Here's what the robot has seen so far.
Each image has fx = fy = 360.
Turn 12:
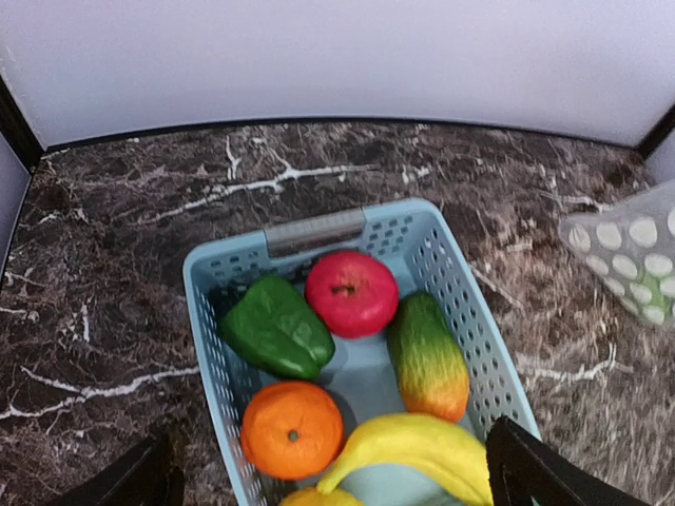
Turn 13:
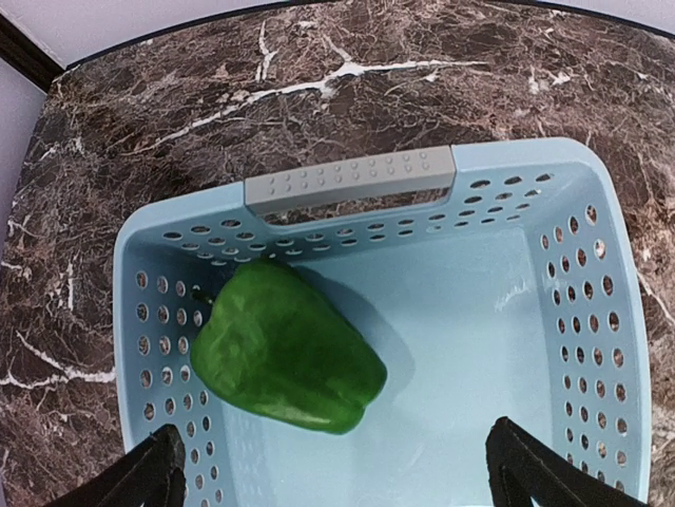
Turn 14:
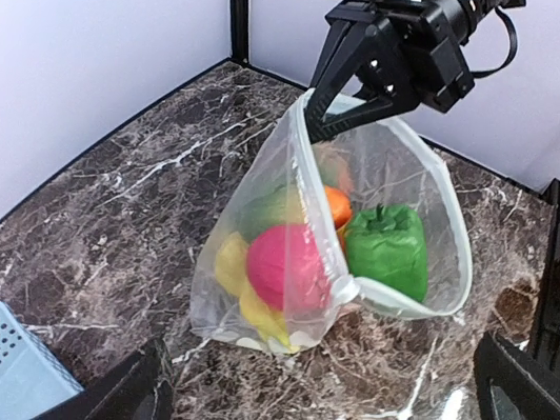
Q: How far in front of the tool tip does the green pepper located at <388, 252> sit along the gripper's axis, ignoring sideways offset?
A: 15.7 centimeters.
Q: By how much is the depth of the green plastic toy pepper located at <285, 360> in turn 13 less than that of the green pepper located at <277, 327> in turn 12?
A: 11.5 centimeters.
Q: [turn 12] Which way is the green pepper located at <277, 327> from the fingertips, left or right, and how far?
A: Left: 4.0 centimeters.
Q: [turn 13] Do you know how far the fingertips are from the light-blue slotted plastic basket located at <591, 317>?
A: 12.4 centimeters.
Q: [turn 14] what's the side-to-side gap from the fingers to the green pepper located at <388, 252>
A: Right: 5.2 centimeters.
